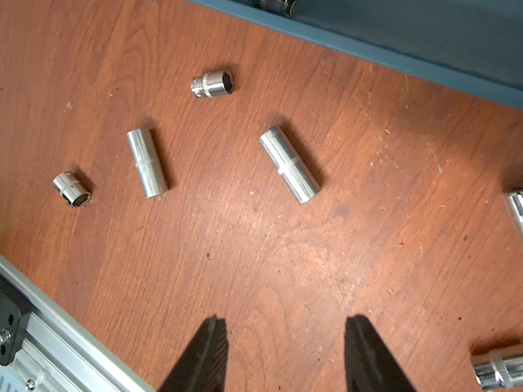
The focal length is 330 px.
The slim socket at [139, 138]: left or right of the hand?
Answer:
I'm going with left.
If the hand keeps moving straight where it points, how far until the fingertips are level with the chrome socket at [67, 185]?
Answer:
Looks like 6.6 inches.
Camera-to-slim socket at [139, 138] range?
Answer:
The depth is 9.3 inches.
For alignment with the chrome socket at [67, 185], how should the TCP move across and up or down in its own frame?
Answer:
It's 7.4 inches to the left and 2.2 inches down.
